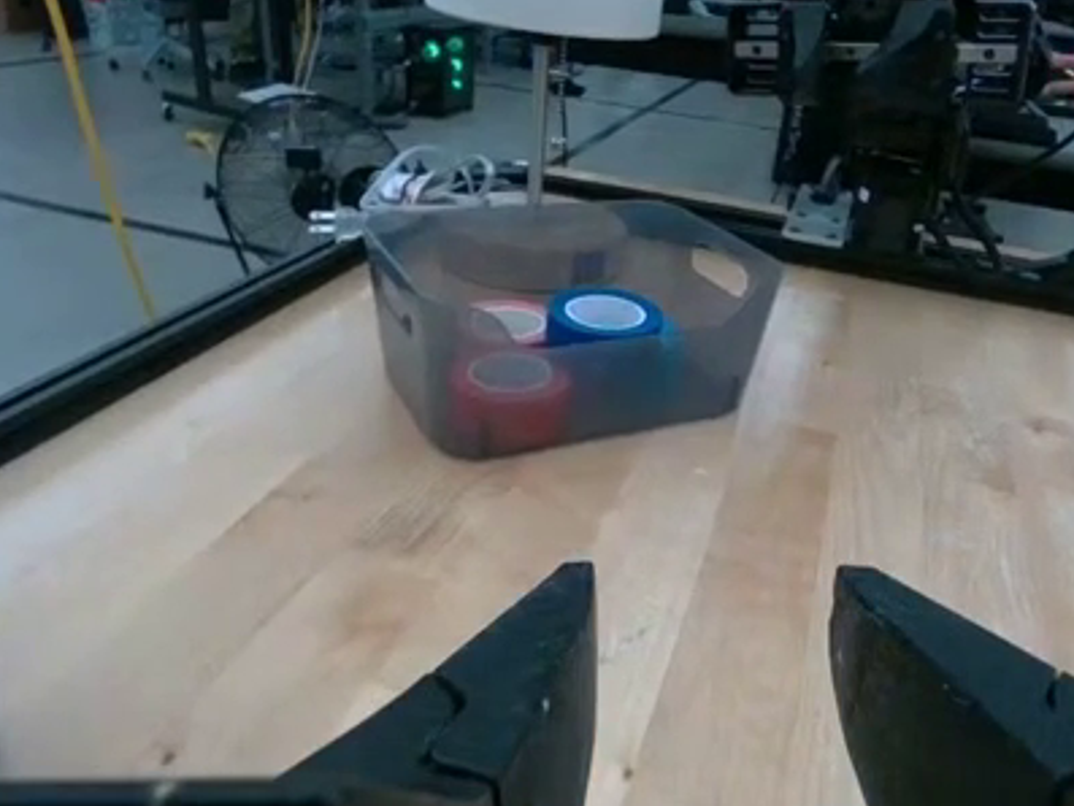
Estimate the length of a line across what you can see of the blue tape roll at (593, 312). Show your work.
Physical span ≈ 6.0 cm
Opposite edges: (547, 317), (661, 317)
Span in pixels = 661 - 547 = 114 px
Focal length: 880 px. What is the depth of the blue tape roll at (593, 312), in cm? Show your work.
Depth = focal length · physical span / span in pixels = 880 · 6.0 / 114 = 46.3 cm
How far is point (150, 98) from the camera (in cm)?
477.2
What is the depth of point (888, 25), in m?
0.525
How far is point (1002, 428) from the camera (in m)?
0.508
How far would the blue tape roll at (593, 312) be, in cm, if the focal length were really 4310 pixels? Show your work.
Depth = focal length · physical span / span in pixels = 4310 · 6.0 / 114 = 226.8 cm
